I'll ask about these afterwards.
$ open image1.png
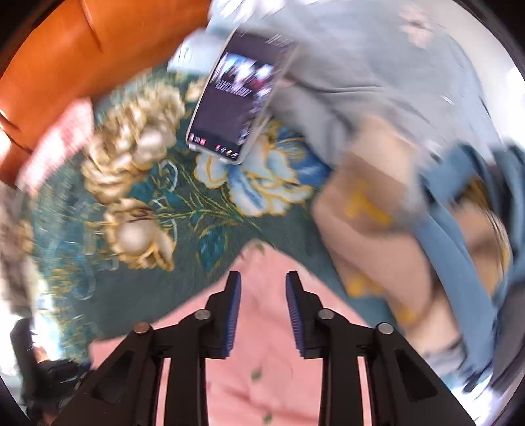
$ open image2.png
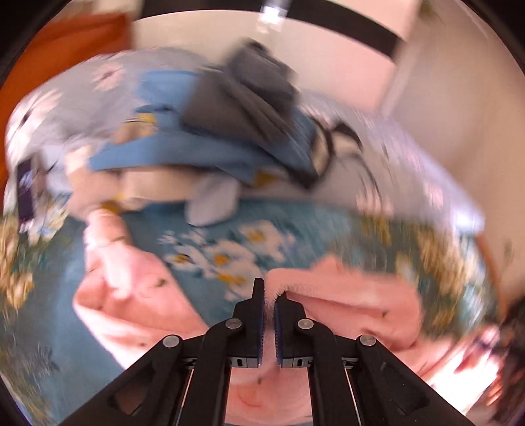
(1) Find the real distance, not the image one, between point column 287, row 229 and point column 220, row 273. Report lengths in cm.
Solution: 13.4
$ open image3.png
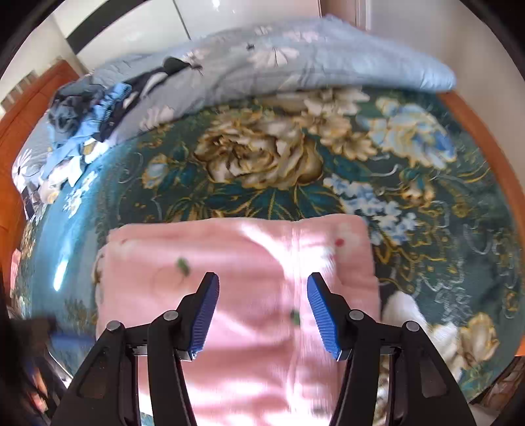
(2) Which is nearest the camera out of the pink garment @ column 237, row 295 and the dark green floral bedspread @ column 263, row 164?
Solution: pink garment
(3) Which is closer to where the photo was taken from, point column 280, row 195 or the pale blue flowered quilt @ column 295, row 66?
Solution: point column 280, row 195
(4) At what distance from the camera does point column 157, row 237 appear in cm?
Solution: 16.7
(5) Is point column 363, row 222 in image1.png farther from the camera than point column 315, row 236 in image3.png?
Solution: Yes
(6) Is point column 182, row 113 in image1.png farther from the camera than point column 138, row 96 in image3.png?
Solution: No
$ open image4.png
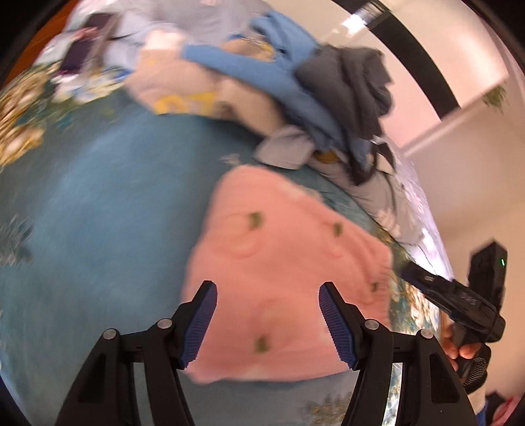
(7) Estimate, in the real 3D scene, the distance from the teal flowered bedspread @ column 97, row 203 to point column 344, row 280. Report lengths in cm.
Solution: 31.1
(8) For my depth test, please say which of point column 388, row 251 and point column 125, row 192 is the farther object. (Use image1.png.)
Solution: point column 125, row 192
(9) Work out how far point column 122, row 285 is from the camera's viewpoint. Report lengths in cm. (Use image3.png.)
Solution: 15.0
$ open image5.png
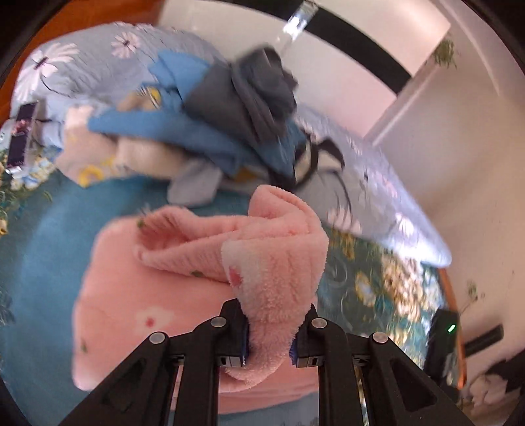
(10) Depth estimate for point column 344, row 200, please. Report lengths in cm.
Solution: 45.8
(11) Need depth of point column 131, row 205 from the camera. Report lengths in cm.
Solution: 26.5
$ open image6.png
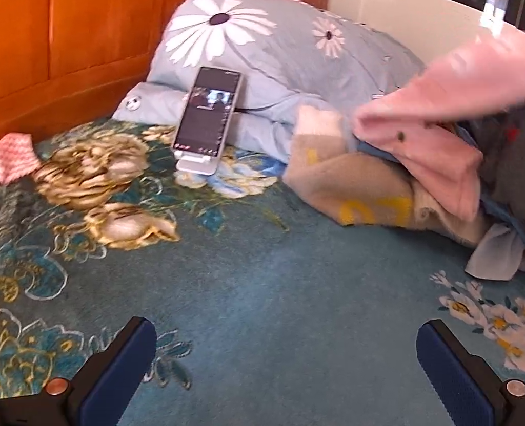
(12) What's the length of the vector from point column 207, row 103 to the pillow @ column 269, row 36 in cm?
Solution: 22.4
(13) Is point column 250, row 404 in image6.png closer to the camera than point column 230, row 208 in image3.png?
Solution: Yes
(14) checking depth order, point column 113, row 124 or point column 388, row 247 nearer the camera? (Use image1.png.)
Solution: point column 388, row 247
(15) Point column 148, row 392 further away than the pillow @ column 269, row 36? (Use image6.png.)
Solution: No
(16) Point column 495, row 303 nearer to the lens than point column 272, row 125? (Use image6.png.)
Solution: Yes
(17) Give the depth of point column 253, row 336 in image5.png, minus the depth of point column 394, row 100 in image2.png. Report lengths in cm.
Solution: -102.3
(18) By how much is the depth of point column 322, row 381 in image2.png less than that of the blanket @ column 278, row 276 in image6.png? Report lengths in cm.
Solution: 28.1
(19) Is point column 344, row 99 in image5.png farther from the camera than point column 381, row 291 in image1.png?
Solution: Yes
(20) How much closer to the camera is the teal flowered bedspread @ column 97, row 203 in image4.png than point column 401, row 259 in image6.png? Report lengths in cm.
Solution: 20.1
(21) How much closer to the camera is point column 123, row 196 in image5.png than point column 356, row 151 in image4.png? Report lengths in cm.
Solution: 10.3
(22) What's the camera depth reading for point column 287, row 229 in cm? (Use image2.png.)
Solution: 33.8
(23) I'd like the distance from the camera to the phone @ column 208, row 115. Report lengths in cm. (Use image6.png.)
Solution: 45.3
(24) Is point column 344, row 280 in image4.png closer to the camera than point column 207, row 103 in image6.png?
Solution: Yes
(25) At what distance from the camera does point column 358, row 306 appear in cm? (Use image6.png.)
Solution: 30.4
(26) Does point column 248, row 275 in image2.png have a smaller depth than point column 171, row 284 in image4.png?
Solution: No
